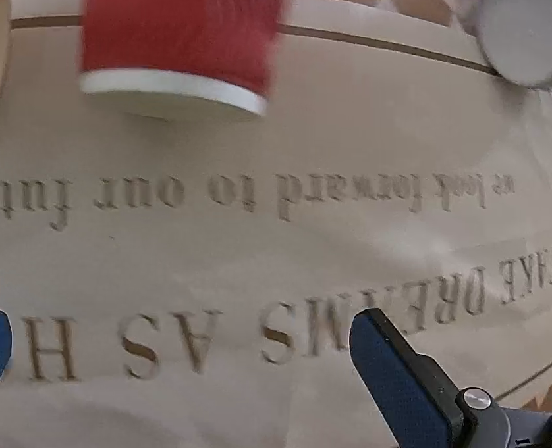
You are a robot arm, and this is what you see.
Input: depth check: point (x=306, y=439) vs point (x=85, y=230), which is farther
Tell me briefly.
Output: Of point (x=306, y=439) and point (x=85, y=230), the more remote from the camera is point (x=306, y=439).
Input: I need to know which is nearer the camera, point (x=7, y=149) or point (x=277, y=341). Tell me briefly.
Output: Of point (x=7, y=149) and point (x=277, y=341), the shallower in depth is point (x=7, y=149).
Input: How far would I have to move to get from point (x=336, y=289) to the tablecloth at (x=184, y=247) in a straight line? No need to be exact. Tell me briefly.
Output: The distance of point (x=336, y=289) from the tablecloth at (x=184, y=247) is about 75 millimeters.
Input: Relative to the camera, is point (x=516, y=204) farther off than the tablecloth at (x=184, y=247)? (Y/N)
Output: Y
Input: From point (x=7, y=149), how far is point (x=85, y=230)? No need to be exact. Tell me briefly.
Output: The distance of point (x=7, y=149) from point (x=85, y=230) is about 46 millimeters.
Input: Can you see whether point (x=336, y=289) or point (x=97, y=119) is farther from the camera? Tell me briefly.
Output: From the camera's viewpoint, the farther of point (x=336, y=289) and point (x=97, y=119) is point (x=336, y=289).
